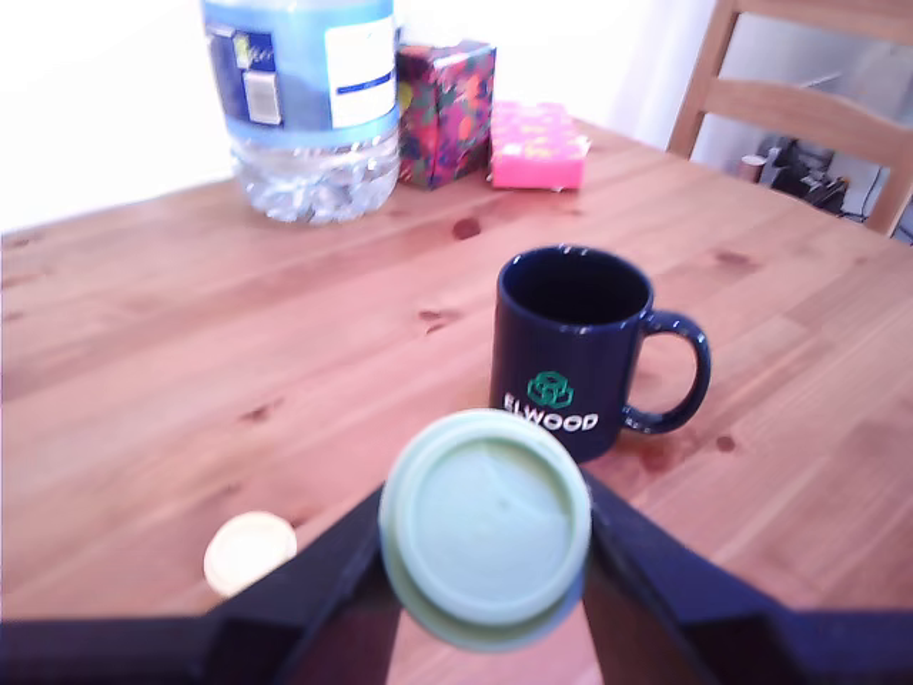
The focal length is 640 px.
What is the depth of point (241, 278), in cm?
51.0
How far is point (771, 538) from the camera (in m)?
0.332
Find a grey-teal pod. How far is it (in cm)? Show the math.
Location: (485, 530)
Edges: (380, 530), (589, 530)
Apparent size = 589 − 380 = 209 px
Actual size ≈ 3.3 cm
Distance = focal length × actual size ÷ apparent size = 640 × 3.3 ÷ 209 = 10.1 cm
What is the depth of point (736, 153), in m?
1.245
